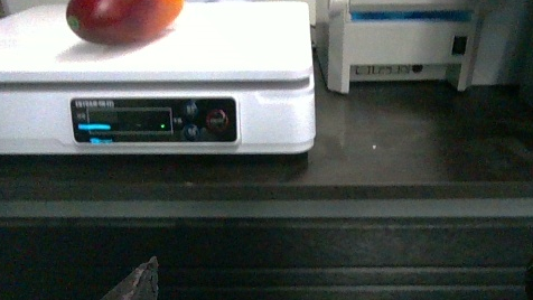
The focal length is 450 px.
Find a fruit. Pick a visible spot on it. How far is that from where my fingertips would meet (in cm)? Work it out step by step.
Where the fingertips would meet: at (336, 276), depth ~ 10.1 cm
Fruit: at (125, 7), depth ~ 37.1 cm
Ahead = object depth - fingertip depth = 37.1 - 10.1 = 27.0 cm
Right of the fingertips ~ -14.9 cm
Down from the fingertips ~ -16.0 cm
Distance = sqrt(ahead**2 + right**2 + down**2) = sqrt(27.0**2 + (-14.9)**2 + (-16.0)**2) = 34.7 cm
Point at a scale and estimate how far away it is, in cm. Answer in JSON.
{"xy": [223, 85], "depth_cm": 35.0}
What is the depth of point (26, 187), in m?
0.362
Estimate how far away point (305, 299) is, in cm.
41.7
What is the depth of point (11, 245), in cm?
38.7
